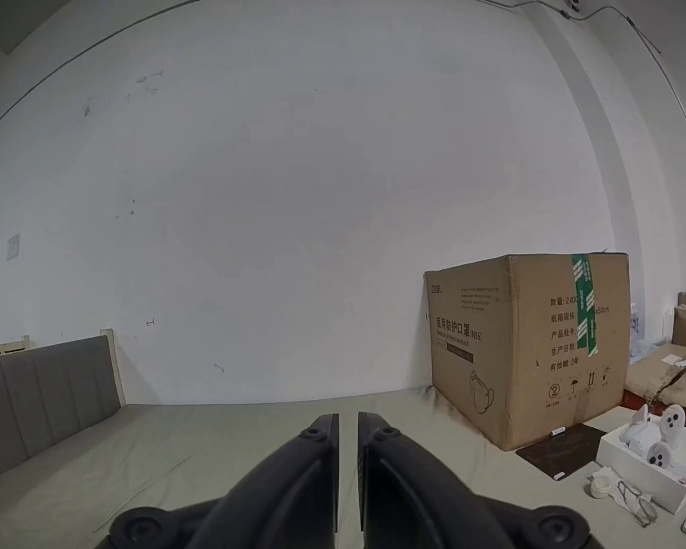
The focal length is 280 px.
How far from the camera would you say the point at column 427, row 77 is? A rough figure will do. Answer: In this image, the depth of the point at column 427, row 77 is roughly 1.3 m.
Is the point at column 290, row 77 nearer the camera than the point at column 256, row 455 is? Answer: no
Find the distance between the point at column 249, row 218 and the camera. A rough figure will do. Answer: The estimated depth of the point at column 249, row 218 from the camera is 1.2 m.
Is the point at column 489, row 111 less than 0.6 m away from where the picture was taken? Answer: no
